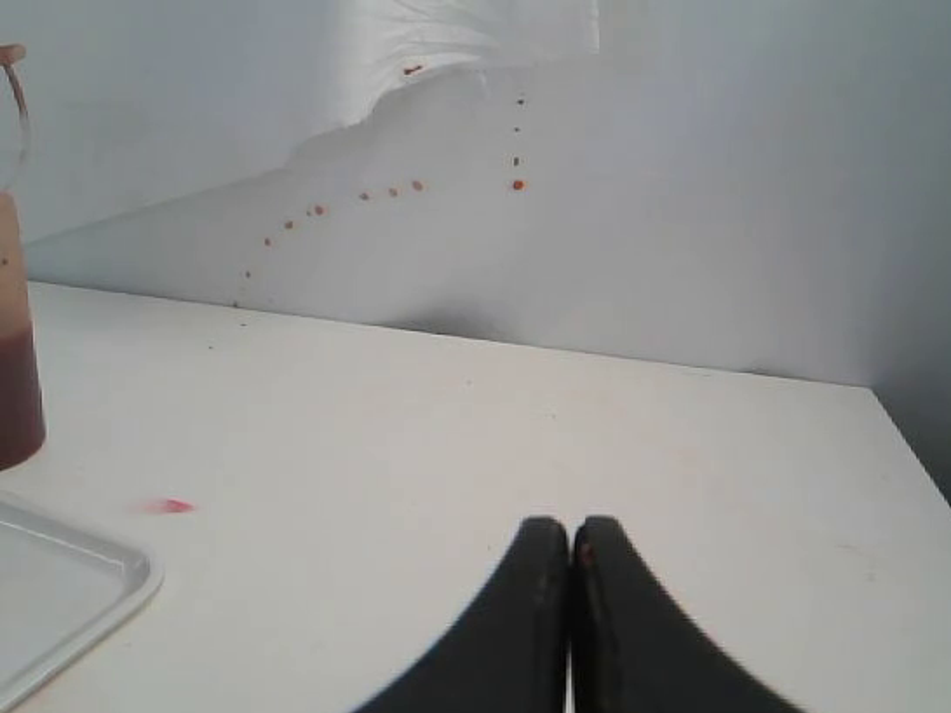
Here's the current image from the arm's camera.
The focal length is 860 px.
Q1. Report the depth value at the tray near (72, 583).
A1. 409 millimetres

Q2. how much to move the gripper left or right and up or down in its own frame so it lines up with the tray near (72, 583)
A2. left 227 millimetres / down 157 millimetres

